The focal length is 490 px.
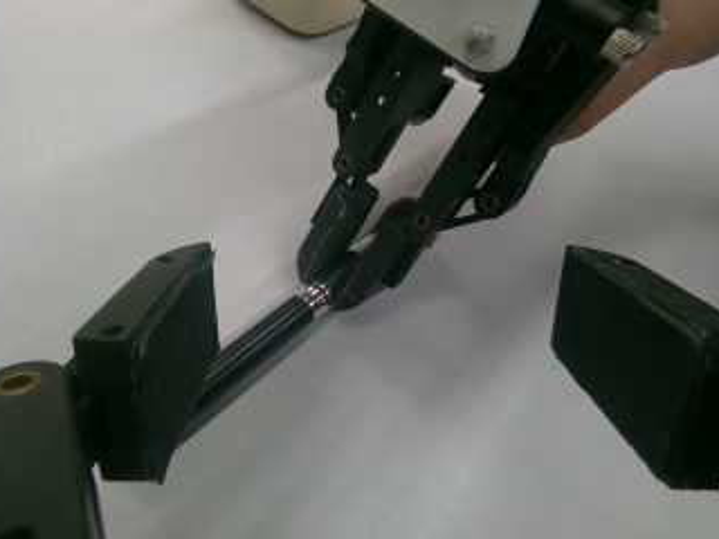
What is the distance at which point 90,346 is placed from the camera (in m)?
0.065

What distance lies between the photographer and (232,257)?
7.55 inches

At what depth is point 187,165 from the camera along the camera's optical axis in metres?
0.214

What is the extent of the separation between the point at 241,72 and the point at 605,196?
0.708 ft

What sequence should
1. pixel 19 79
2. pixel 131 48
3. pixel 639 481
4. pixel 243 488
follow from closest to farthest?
1. pixel 243 488
2. pixel 639 481
3. pixel 19 79
4. pixel 131 48

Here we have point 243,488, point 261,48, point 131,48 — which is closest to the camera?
point 243,488

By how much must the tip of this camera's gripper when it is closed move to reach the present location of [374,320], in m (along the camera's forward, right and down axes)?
(0.081, 0.001, 0.018)

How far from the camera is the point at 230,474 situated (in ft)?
0.476

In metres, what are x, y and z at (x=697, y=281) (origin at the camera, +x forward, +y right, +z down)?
(0.260, 0.176, 0.006)

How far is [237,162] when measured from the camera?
22.3cm

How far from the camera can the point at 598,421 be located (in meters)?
0.193

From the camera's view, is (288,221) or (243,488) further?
(288,221)

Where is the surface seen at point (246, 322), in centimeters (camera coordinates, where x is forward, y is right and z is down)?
(17.7, -4.1, 1.9)

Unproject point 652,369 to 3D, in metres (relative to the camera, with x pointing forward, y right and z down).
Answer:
(0.078, 0.046, 0.016)

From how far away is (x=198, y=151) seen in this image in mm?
221

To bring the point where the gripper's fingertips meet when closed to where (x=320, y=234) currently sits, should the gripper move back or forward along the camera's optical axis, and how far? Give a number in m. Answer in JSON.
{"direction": "forward", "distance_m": 0.064}

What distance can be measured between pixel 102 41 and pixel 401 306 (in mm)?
209

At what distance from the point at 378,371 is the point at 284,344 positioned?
0.119 ft

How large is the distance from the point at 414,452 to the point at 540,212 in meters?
0.152

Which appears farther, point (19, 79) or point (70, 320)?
point (19, 79)

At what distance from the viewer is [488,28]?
12.5 cm

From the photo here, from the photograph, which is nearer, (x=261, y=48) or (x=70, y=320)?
(x=70, y=320)

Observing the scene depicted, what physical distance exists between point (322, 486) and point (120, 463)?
0.093 metres

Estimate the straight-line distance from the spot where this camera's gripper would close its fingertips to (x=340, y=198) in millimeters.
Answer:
65

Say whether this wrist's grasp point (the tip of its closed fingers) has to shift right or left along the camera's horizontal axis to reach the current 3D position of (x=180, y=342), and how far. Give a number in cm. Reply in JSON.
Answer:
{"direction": "left", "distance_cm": 3.5}

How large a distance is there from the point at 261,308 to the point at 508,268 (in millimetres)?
117

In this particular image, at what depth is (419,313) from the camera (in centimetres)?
20.0
